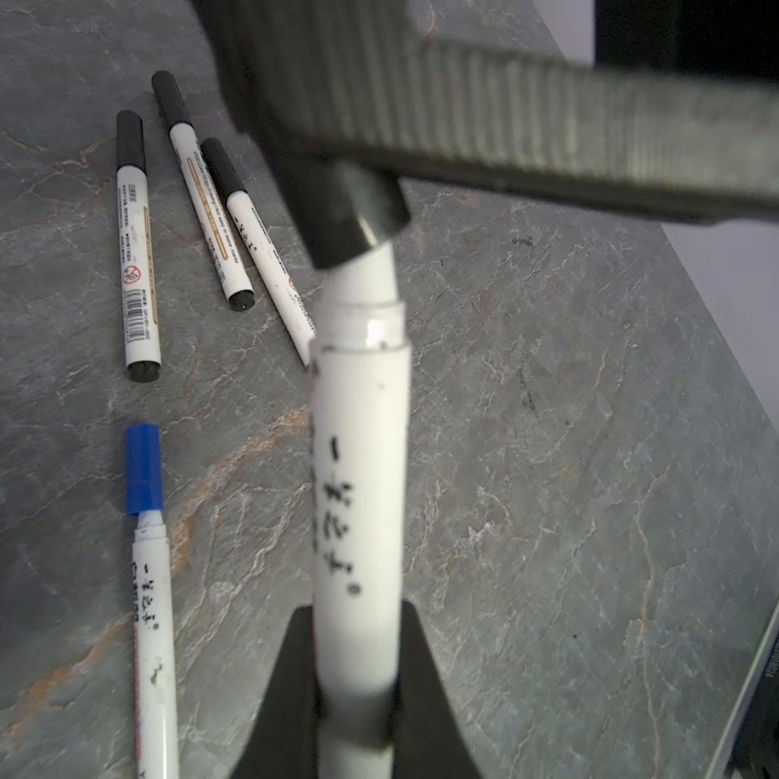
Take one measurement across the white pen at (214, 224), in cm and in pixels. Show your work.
True span ≈ 14.0 cm
Edge pixels: (159, 71), (245, 310)
Span in pixels = √((245 − 159)² + (310 − 71)²) = 254 px
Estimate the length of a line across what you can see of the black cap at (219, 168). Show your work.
True span ≈ 3.3 cm
Edge pixels: (204, 141), (233, 193)
Span in pixels = √((233 − 204)² + (193 − 141)²) = 60 px
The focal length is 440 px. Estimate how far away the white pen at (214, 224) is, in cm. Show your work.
Depth = focal length × true span ÷ span in pixels = 440 × 14.0 ÷ 254 = 24.3 cm
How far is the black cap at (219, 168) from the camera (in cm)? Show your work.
Depth = focal length × true span ÷ span in pixels = 440 × 3.3 ÷ 60 = 24.2 cm
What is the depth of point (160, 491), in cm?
18.1
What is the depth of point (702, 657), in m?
0.314
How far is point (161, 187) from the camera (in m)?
0.238
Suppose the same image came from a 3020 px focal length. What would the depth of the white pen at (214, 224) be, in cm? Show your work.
Depth = focal length × true span ÷ span in pixels = 3020 × 14.0 ÷ 254 = 166.5 cm
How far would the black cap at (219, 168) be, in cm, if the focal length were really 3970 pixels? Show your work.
Depth = focal length × true span ÷ span in pixels = 3970 × 3.3 ÷ 60 = 218.3 cm
